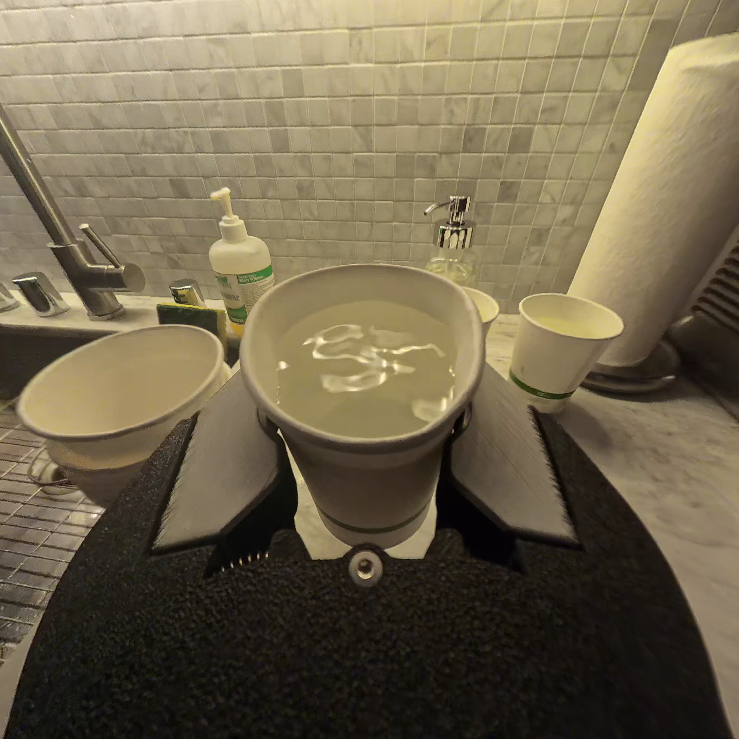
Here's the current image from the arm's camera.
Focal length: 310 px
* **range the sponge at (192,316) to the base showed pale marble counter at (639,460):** 56.3 cm
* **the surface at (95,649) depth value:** 4.6 cm
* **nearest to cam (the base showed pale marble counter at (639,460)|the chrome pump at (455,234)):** the base showed pale marble counter
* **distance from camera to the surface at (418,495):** 11.1 cm
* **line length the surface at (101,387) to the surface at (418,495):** 18.4 cm
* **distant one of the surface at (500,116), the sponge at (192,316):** the sponge at (192,316)
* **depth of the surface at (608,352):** 37.1 cm
